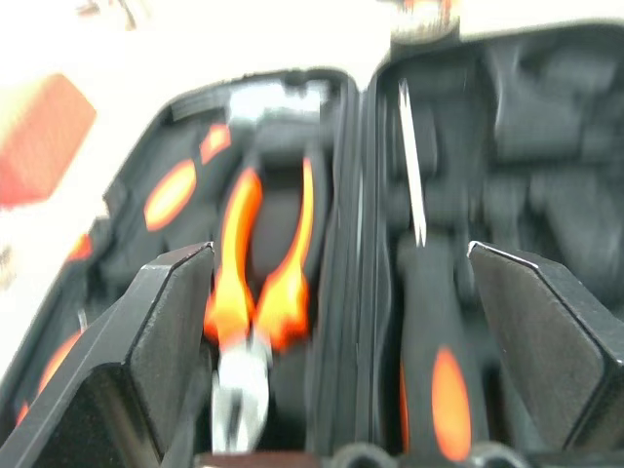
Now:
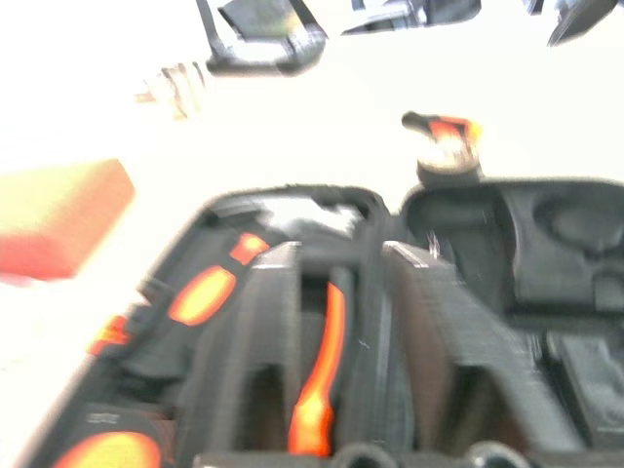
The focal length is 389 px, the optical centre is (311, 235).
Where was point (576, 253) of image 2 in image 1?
[564, 101]
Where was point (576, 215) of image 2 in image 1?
[565, 63]
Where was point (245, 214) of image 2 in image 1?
[208, 109]
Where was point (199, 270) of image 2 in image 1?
[163, 173]
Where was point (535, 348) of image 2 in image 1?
[517, 204]
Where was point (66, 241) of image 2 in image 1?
[21, 165]
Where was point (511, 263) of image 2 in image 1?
[493, 122]
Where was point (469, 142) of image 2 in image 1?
[445, 5]
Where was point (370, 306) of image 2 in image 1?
[344, 182]
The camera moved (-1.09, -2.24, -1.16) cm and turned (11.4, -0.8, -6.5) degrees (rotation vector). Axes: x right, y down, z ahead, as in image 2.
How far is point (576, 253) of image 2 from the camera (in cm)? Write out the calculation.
Same point in image 1: (564, 101)
Lens distortion: small
Without the rotation = (564, 101) rotated by (-11.4, 0.8, 6.5) degrees = (570, 210)
Disparity in y = 210 - 253 = -43 px
Pixels from centre = 210 - 235 = -25 px
Depth = (focal length * move down - pixels from centre * move ahead) / disparity = (389 * (-2.24) - (-25) * (-1.16)) / (-43) = (-871.36 - 29) / (-43) = -900.36 / (-43) = 20.9 cm
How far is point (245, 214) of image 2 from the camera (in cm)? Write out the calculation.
Same point in image 1: (208, 109)
Lens distortion: small
Without the rotation = (208, 109) rotated by (-11.4, 0.8, 6.5) degrees = (228, 181)
Disparity in y = 181 - 214 = -33 px
Pixels from centre = 181 - 235 = -54 px
Depth = (focal length * move down - pixels from centre * move ahead) / disparity = (389 * (-2.24) - (-54) * (-1.16)) / (-33) = (-871.36 - 62.64) / (-33) = -934 / (-33) = 28.3 cm
